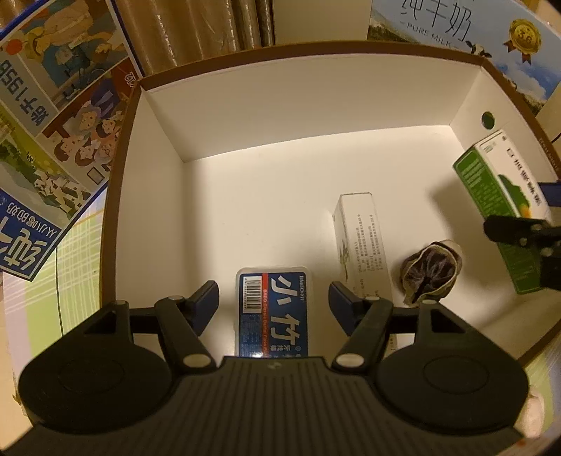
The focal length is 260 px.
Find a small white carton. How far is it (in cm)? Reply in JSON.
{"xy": [361, 239], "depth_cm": 18.4}
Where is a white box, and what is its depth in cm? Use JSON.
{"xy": [316, 116], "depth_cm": 24.1}
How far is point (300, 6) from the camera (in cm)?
66.7
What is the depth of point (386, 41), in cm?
16.7
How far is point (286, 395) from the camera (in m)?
0.049
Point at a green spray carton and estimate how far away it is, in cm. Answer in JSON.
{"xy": [491, 196], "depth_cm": 13.1}
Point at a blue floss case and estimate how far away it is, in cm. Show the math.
Location: (272, 312)
Opposite edges: (237, 313), (307, 312)
Span in the image = sqrt((307 - 237)**2 + (313 - 312)**2) = 70 px
Actual span ~ 4.9 cm
Depth = focal length * actual span / span in the image = 260 * 4.9 / 70 = 18.2 cm
